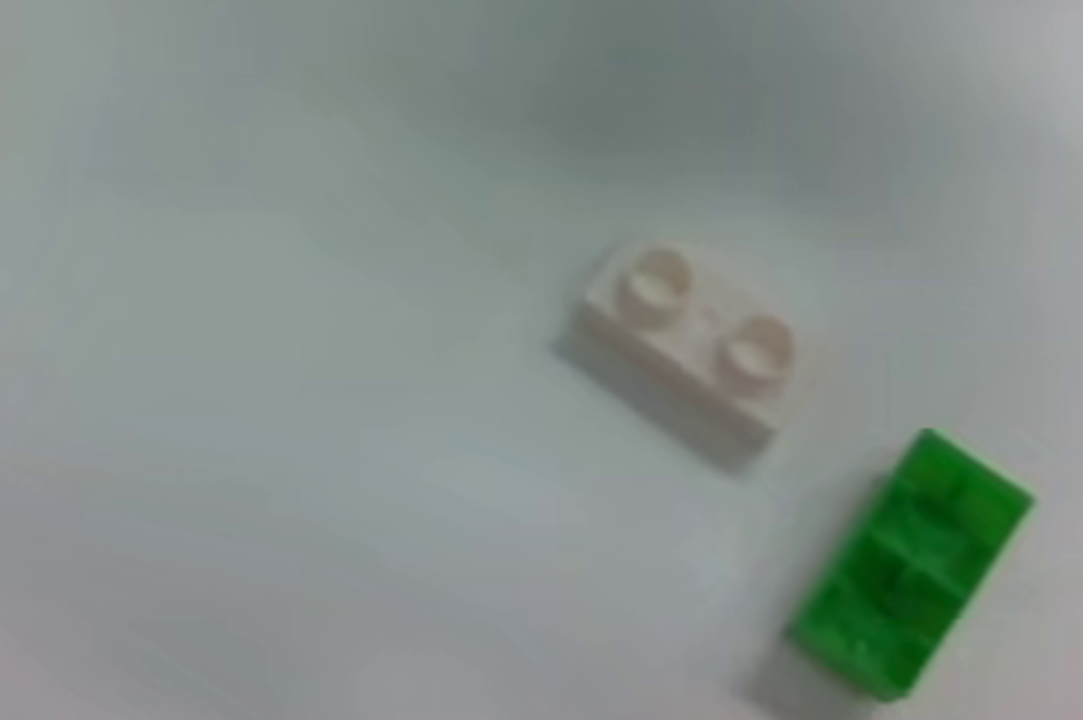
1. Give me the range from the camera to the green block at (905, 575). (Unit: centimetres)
Approx. 23.2 centimetres.
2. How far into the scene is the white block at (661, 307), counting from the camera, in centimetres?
Approx. 24.4 centimetres.
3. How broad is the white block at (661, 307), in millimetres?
Approx. 15 millimetres.
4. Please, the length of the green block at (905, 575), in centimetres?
Approx. 3.3 centimetres.
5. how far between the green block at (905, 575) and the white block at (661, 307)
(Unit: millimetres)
Approx. 45 millimetres.
